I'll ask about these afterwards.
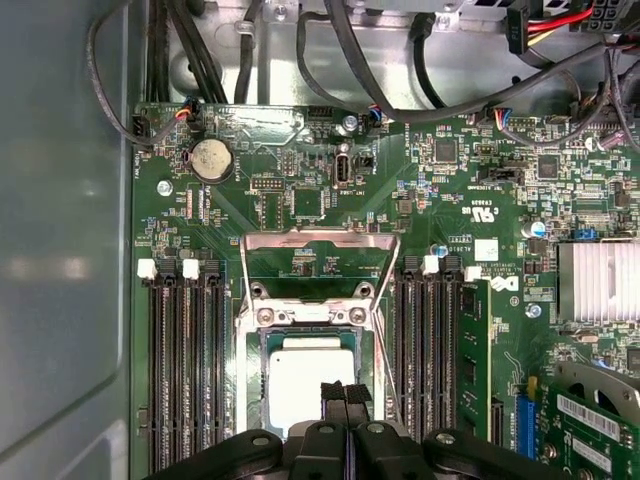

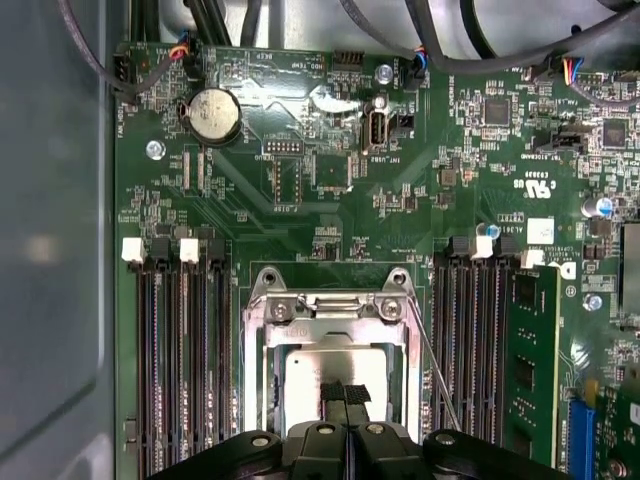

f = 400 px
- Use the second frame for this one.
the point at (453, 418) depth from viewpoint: 7 inches
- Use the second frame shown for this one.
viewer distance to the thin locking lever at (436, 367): 7 inches
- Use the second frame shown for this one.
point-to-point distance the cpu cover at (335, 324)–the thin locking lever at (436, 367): 2 inches
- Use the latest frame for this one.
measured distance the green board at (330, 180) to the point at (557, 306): 4 inches
